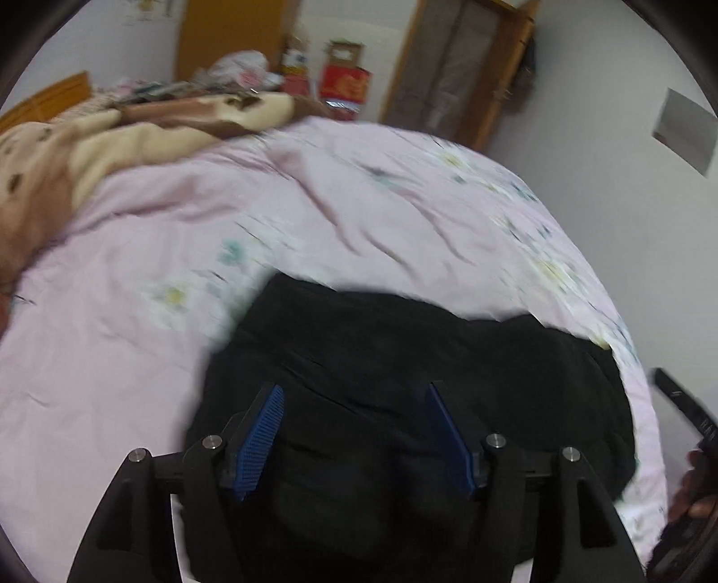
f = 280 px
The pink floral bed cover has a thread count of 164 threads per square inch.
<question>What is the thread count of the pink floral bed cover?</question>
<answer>164 threads per square inch</answer>
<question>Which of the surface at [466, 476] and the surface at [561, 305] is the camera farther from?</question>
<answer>surface at [561, 305]</answer>
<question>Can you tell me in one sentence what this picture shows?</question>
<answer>A gripper with two jaws is held over a black garment lying on a bed with a pale pink floral cover, with a brown and cream blanket and some boxes further back.</answer>
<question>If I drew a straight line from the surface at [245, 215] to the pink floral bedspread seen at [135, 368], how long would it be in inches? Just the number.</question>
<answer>10.6</answer>
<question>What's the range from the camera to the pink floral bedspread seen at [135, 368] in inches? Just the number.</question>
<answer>9.2</answer>
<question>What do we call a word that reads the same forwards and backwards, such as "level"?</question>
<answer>A word that reads the same both ways is called a palindrome.</answer>
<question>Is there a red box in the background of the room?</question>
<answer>Yes, there is a red box in the background.</answer>
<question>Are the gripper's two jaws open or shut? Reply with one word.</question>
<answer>Open</answer>
